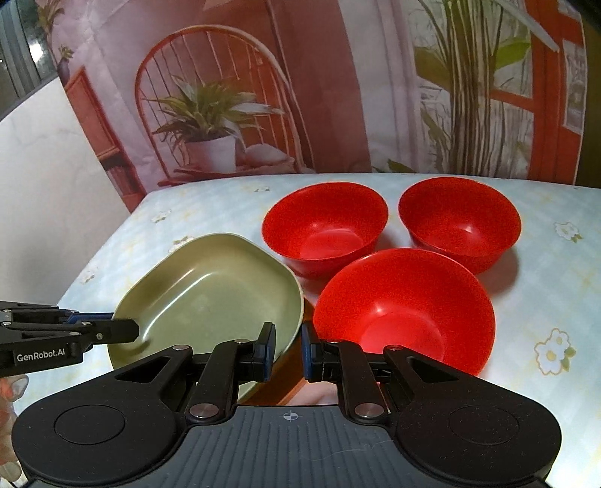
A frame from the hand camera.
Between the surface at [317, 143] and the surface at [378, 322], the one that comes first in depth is the surface at [378, 322].
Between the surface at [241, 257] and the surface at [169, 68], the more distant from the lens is the surface at [169, 68].
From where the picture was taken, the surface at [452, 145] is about 372 mm away.
